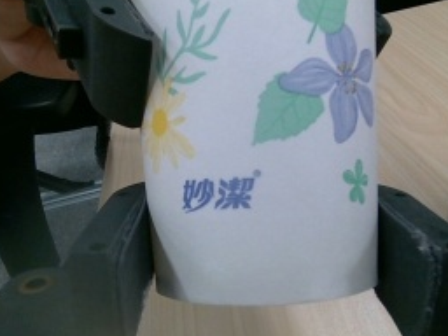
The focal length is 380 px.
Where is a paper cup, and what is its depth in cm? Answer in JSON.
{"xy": [258, 135], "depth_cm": 6.2}
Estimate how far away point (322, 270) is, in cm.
6.4
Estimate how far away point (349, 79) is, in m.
0.064
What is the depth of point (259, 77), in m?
0.062
